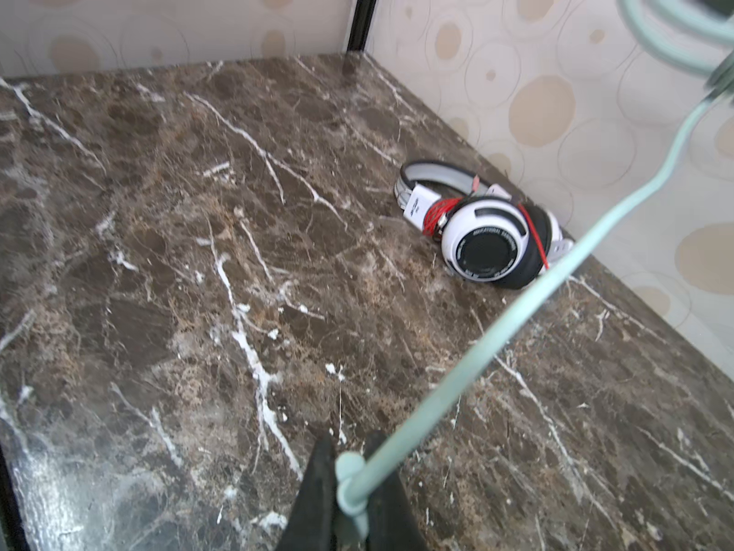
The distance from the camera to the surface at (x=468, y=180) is 48.6 centimetres.
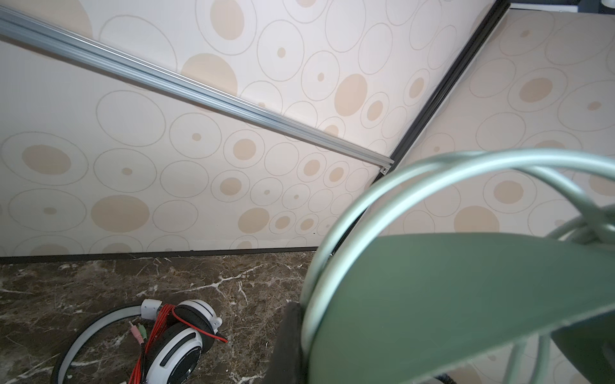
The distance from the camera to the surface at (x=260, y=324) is 55.3 centimetres.
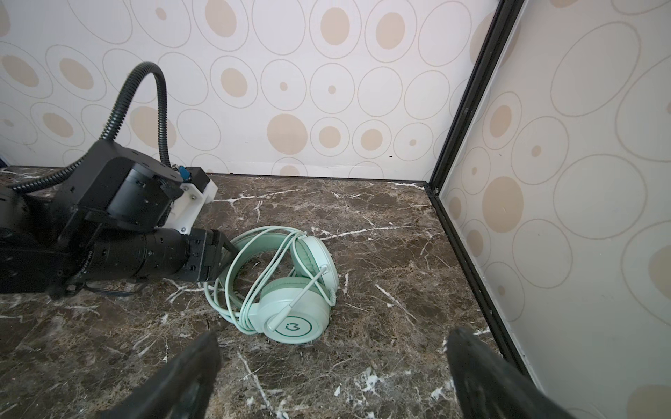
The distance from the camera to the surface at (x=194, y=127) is 59.5 centimetres.
